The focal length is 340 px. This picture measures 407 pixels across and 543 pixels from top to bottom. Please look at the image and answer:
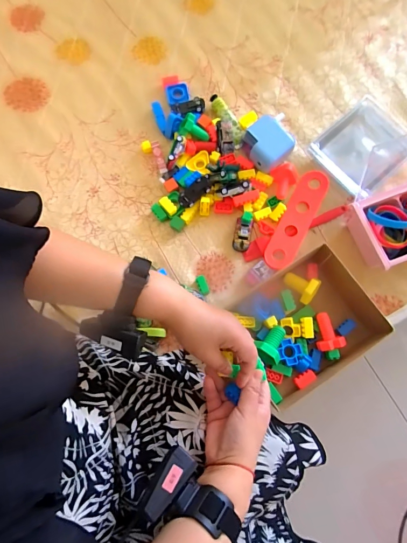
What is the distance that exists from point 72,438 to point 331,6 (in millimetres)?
911

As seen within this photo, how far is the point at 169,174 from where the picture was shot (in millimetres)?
633

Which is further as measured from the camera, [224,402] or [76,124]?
[76,124]

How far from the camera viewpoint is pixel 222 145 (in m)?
0.629

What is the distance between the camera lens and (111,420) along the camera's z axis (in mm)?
407

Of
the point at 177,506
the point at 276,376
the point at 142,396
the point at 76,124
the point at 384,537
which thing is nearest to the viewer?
the point at 177,506

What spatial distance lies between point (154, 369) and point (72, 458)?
15.6 cm

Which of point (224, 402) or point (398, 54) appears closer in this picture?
point (224, 402)

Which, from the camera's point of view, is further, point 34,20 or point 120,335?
point 34,20

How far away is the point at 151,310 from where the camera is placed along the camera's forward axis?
1.218 feet

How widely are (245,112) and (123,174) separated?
0.875ft

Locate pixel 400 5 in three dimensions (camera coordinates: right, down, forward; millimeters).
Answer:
(417, -562, 714)

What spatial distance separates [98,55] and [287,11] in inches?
16.15

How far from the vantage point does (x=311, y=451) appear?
18.54 inches

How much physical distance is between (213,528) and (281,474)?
153mm

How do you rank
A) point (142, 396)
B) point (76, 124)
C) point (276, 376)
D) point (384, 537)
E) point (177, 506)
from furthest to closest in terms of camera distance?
point (384, 537) > point (76, 124) > point (276, 376) > point (142, 396) > point (177, 506)

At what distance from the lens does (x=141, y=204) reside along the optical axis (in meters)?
0.637

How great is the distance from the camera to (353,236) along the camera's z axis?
1.987ft

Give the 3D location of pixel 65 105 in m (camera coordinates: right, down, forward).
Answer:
(-0.273, -0.328, 0.671)

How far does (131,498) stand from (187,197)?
0.458 m

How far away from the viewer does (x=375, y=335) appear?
0.506m

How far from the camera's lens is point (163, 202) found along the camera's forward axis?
608mm

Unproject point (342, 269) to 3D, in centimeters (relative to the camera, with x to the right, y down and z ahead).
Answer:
(22.3, -0.3, 54.4)
